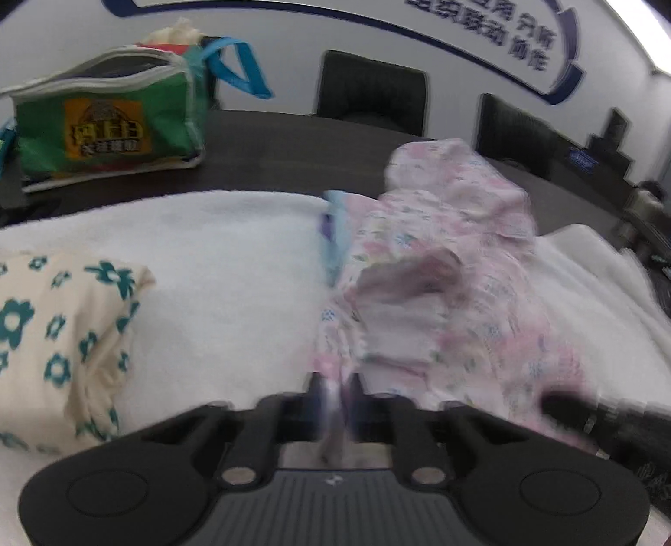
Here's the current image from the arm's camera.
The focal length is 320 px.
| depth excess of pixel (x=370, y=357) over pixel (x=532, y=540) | 12.9 cm. |
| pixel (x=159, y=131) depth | 31.0 cm. |
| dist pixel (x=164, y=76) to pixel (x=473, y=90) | 254.8 cm. |
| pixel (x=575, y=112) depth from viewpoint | 218.4 cm. |
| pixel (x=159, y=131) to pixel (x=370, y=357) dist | 34.1 cm. |
